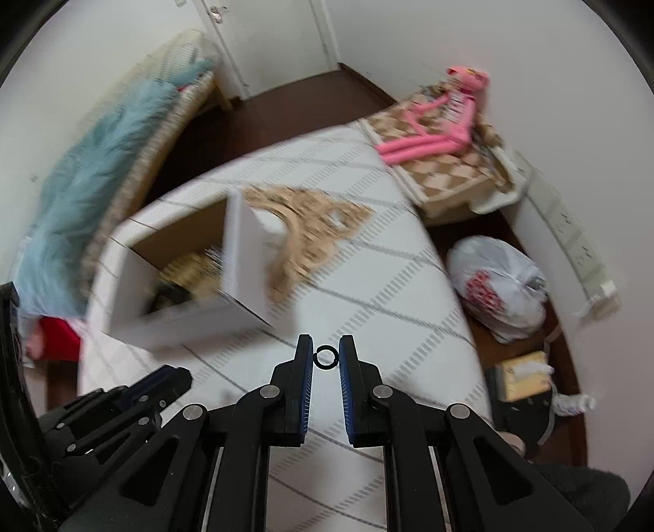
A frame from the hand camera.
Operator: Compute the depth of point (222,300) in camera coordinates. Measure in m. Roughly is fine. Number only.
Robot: 0.16
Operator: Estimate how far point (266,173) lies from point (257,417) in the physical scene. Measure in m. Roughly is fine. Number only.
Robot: 0.34
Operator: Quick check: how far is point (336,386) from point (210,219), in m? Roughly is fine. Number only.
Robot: 0.21
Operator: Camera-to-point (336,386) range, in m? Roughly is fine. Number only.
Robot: 0.18
